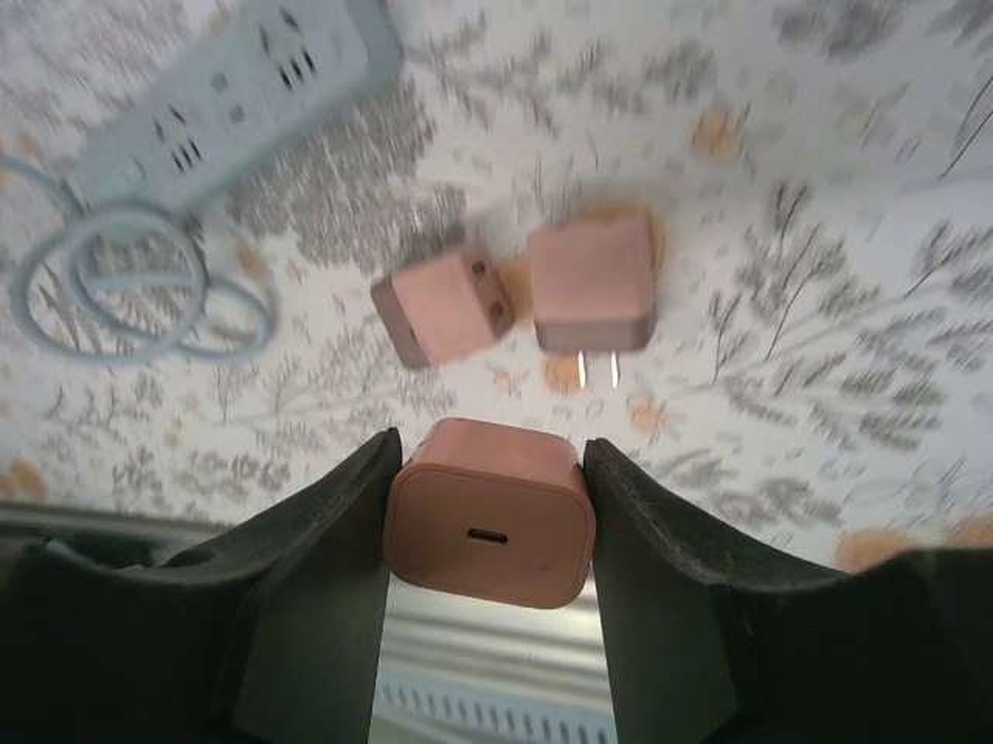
Cropping slivers off the image's upper edge, which object is lost sooner, the pink square charger plug at (489, 537) or the two-pronged pink plug at (593, 282)?
the two-pronged pink plug
If someone denied that the two-pronged pink plug at (593, 282) is farther from the camera than the pink square charger plug at (489, 537), would they be right or wrong?
wrong
If the photo were flipped upside down, which of the pink square charger plug at (489, 537) or the two-pronged pink plug at (593, 282) would end up nearer the bottom edge?
the two-pronged pink plug
